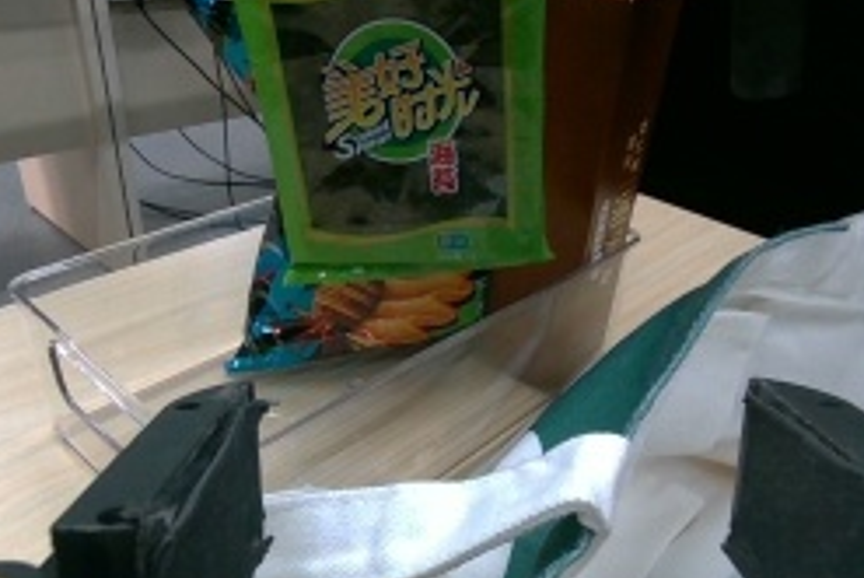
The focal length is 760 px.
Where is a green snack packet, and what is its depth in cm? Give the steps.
Pixel: (393, 36)
Edges: (262, 119), (538, 115)
Size in pixels = sqrt((538 - 262)**2 + (119 - 115)**2) = 276 px
True size ~ 10.6 cm
Depth = focal length * true size / size in pixels = 760 * 10.6 / 276 = 29.2 cm
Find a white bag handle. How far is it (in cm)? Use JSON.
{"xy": [365, 541], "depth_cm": 16.6}
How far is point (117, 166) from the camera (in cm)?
156.9
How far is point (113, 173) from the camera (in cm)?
158.0
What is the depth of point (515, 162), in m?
0.304
